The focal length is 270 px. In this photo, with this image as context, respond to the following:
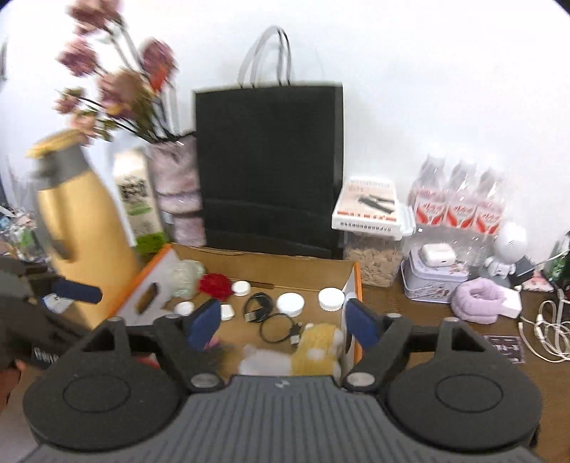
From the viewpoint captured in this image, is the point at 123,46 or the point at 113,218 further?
the point at 123,46

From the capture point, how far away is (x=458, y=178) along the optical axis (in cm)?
39.1

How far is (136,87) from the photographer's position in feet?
1.078

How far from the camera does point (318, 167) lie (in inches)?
14.76

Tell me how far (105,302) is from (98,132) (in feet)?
1.059

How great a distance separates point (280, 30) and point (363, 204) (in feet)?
1.124

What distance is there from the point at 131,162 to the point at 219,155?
19.9 centimetres

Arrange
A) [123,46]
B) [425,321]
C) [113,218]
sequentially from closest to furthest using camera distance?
[113,218], [425,321], [123,46]

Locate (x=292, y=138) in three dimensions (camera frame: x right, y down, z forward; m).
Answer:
(0.011, -0.145, 0.369)

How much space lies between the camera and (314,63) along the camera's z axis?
1.271 feet

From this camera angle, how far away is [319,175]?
38.2cm

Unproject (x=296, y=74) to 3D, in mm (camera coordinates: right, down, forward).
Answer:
(21, -290, 406)

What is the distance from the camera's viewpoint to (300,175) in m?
0.393

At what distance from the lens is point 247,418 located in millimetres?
43

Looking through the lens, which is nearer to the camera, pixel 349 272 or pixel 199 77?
pixel 349 272

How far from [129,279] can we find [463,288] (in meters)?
0.529

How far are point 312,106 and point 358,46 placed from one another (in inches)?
6.47

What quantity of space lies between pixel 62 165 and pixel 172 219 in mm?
304

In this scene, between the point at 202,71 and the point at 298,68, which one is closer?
the point at 298,68

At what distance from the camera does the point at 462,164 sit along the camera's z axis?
0.381 meters

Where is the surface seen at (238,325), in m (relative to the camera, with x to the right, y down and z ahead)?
(-0.070, 0.131, 0.383)

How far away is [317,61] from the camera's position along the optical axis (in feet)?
1.261

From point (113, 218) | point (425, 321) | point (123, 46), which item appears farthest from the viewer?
point (123, 46)
